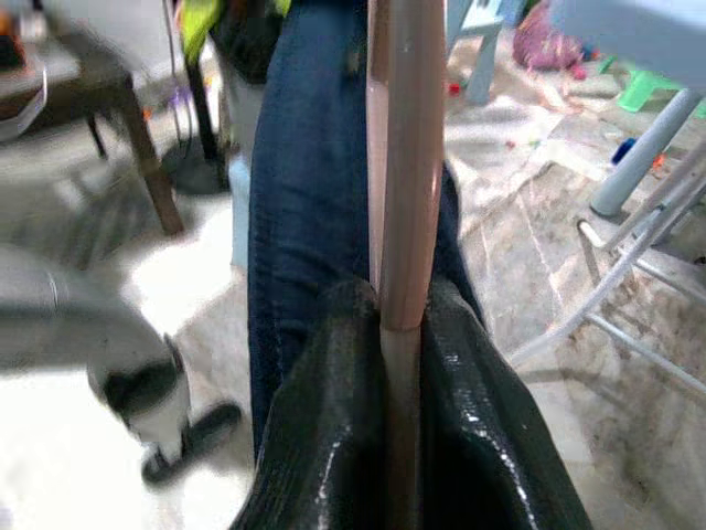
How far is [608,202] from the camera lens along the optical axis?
1.227 meters

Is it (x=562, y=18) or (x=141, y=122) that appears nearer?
(x=562, y=18)

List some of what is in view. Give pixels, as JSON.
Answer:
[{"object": "hanger bar", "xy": [404, 166]}]

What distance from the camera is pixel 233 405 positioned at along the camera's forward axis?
2.807 ft

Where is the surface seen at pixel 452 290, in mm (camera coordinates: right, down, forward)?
(17, 5, 79)

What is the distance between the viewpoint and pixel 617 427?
34.82 inches

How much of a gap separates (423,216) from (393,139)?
12 mm

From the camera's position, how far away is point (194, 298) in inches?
40.21

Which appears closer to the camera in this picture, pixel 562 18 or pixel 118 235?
pixel 562 18

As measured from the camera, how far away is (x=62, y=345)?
377 millimetres

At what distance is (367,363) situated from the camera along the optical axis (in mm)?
65

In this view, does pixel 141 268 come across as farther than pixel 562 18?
Yes

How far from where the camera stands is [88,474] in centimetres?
77.6

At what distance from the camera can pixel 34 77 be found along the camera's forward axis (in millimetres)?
799

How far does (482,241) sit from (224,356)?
0.699 metres

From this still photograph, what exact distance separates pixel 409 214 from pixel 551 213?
1304 mm

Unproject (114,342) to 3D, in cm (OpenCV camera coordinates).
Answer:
(-23.6, 7.9, 43.4)

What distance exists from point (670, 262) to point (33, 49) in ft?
5.047
